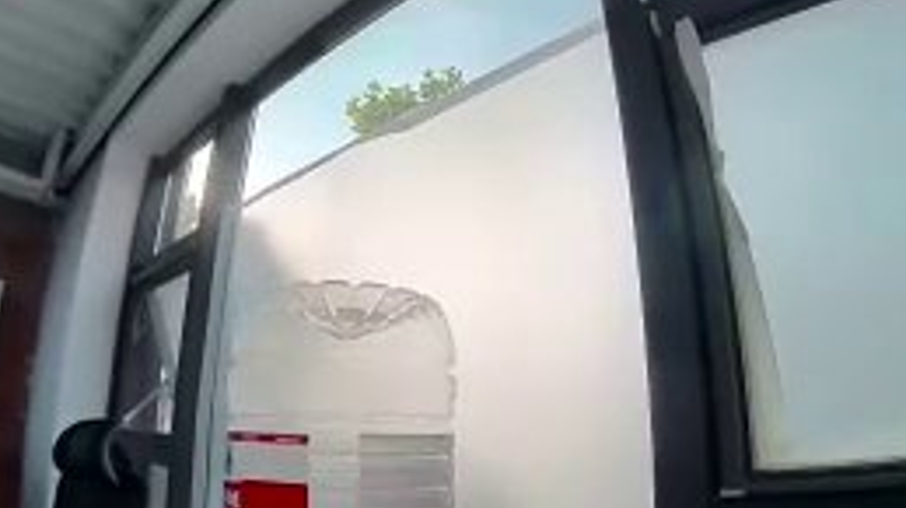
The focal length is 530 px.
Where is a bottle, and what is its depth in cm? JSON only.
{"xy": [344, 376], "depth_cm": 45.6}
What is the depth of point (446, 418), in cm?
52.5
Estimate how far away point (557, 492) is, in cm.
87.2
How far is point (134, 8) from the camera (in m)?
1.967
